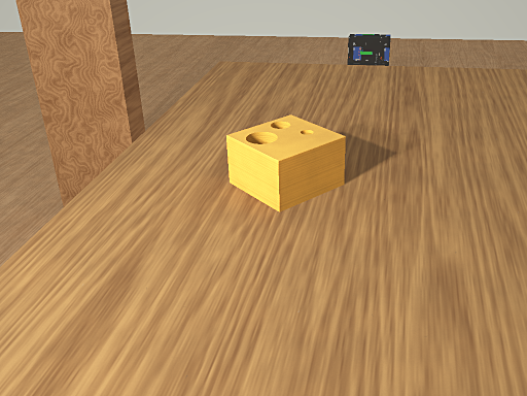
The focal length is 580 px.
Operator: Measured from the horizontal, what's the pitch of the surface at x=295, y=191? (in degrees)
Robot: 90
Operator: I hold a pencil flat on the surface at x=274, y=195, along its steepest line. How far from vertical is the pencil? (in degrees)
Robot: 0
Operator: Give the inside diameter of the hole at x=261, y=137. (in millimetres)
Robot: 35
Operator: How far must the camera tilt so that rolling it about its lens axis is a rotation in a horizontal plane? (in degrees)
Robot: 62
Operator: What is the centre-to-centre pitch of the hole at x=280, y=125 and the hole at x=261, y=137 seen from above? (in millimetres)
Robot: 42
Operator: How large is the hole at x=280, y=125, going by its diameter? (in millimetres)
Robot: 23
